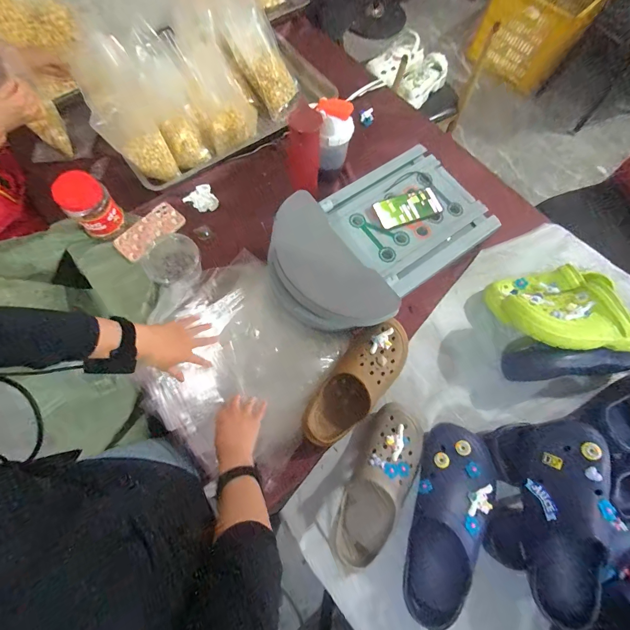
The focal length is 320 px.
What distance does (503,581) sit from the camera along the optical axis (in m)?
0.583

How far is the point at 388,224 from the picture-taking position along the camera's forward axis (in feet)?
2.359

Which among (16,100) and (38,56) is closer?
(16,100)

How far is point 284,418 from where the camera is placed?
0.627 metres

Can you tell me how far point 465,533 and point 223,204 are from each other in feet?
2.674

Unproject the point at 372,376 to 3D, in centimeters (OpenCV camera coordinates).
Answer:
(11.0, 11.8, 61.2)

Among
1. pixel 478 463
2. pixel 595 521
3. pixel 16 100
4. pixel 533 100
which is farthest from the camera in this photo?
pixel 533 100

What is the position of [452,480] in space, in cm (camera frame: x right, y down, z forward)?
(23.2, 28.1, 54.1)

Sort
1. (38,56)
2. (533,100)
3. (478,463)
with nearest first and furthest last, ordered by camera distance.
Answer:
(478,463), (38,56), (533,100)

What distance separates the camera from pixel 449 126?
128.8 centimetres

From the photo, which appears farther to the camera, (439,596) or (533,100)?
(533,100)

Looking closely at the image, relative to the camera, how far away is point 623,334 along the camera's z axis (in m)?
0.572

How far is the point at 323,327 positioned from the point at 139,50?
0.745m

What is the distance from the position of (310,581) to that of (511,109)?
7.810 feet

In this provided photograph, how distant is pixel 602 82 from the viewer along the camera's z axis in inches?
60.17

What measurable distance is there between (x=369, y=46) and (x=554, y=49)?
92.7 centimetres

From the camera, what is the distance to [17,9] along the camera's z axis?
0.828m

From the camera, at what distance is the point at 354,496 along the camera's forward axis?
592 mm

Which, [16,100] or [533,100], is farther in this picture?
[533,100]

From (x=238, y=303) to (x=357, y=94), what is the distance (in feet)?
2.292

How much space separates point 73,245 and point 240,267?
0.387 m

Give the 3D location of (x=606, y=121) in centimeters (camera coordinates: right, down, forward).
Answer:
(149.0, -99.0, 163.7)

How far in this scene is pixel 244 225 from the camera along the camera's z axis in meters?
0.761
